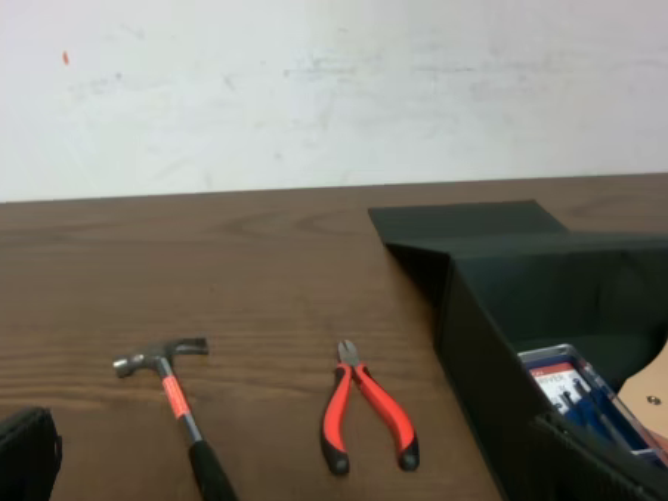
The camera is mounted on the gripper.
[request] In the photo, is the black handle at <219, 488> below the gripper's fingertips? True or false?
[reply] true
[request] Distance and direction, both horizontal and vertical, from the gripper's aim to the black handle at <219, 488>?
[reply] left: 0.040 m / down: 0.148 m
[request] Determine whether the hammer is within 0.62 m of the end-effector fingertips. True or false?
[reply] true
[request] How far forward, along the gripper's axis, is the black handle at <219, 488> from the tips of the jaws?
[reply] about 0.108 m
